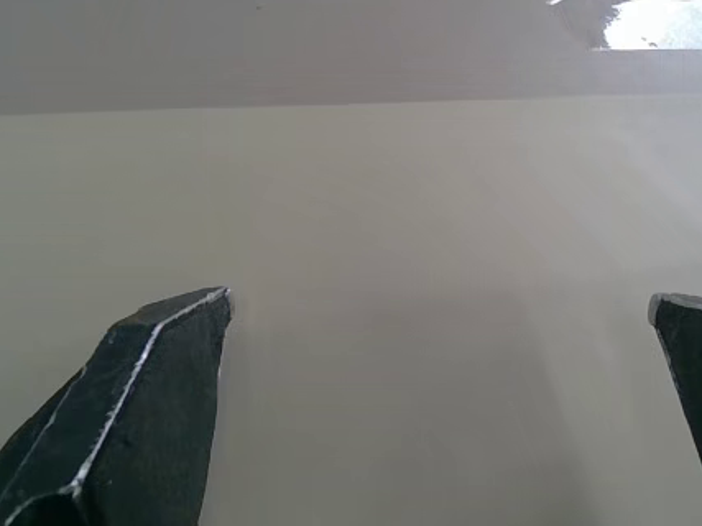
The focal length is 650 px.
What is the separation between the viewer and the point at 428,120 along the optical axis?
0.167 metres

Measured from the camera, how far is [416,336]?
11.8cm

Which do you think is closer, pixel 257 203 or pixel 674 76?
pixel 257 203

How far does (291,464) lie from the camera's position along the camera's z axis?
0.318 ft

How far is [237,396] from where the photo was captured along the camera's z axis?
4.05 inches

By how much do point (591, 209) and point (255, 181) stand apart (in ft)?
0.261

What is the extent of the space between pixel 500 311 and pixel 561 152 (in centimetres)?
6.4

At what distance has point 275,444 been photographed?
9.9cm

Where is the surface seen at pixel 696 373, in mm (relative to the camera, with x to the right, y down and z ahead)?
(48, 15, 87)

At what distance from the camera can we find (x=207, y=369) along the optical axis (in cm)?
8.9

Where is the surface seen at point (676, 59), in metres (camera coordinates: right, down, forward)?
(0.119, -0.074, 0.226)

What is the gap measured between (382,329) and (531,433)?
0.102ft

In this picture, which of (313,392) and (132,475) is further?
(313,392)

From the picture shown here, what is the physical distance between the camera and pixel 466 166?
15.6 cm

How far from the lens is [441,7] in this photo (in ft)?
0.709

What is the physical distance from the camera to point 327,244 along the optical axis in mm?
130

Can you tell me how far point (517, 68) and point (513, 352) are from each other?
11.3cm

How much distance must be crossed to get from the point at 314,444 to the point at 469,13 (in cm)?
17.0

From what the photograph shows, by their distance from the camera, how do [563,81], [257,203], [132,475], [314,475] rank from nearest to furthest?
[132,475] → [314,475] → [257,203] → [563,81]

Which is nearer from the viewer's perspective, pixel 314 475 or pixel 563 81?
pixel 314 475

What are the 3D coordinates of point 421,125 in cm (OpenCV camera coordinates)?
(1.8, -3.5, 16.5)

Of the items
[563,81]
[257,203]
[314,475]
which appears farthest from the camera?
[563,81]

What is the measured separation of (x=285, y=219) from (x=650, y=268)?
0.082 metres
